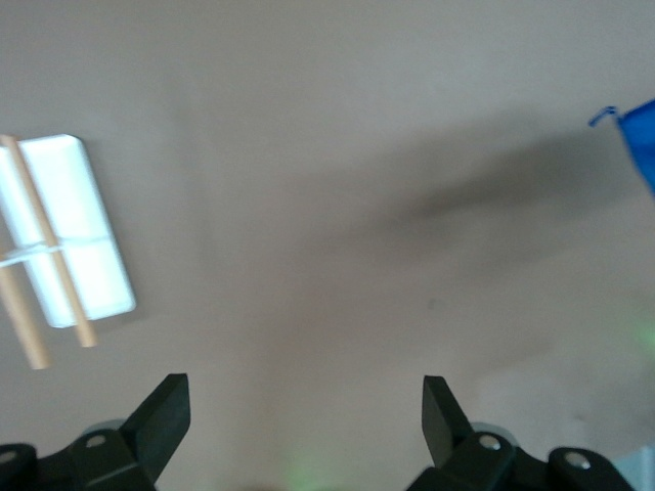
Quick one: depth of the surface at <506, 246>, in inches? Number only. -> 27.4
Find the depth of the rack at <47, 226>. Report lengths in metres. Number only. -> 0.431
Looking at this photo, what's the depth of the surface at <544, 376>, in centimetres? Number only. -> 77.7
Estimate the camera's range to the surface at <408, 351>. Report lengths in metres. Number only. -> 0.688
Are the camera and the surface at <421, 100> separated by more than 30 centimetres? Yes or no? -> yes
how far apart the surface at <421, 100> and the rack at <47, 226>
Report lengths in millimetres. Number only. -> 524
